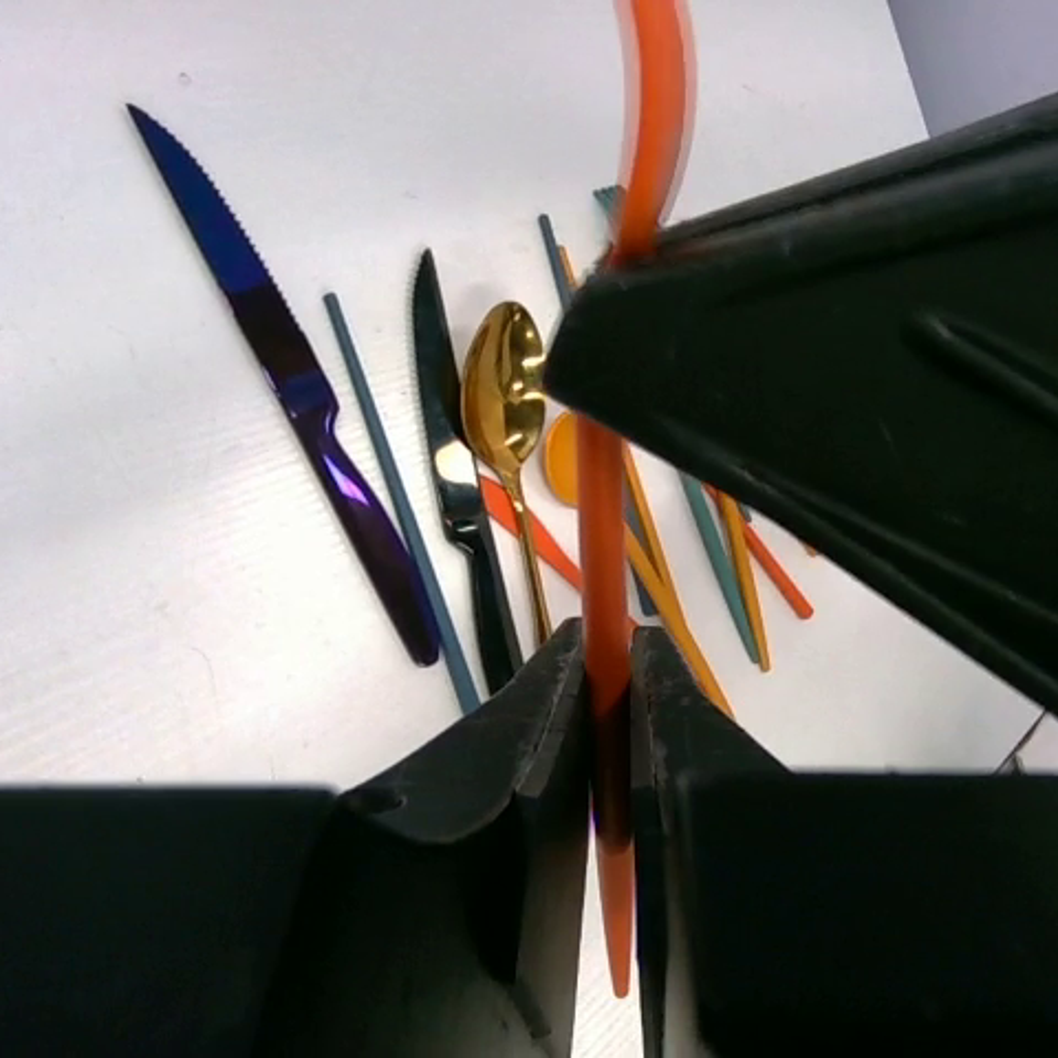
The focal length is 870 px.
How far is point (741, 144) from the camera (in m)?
0.470
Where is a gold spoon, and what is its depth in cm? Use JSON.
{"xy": [503, 397], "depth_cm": 33.5}
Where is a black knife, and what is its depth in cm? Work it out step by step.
Location: (272, 331)
Edge pixels: (170, 134), (437, 652)
Span in pixels = √((437 − 170)² + (652 − 134)²) = 583 px
Real span ≈ 20.1 cm
Distance from the camera = focal length × real span ÷ span in pixels = 870 × 20.1 ÷ 583 = 30.0 cm
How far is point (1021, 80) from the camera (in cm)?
58.5
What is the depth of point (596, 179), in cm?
40.3
